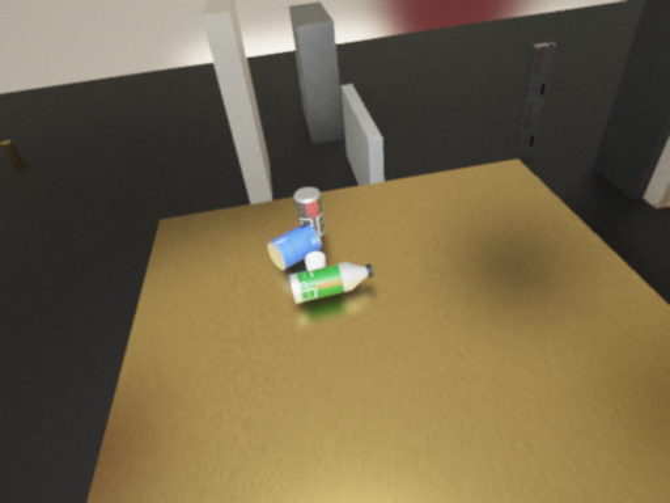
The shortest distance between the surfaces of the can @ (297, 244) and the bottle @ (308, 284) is 53 mm.
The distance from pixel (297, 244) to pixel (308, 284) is 134 mm.
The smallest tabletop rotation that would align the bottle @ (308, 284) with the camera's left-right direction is 14°.
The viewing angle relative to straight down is 50°.
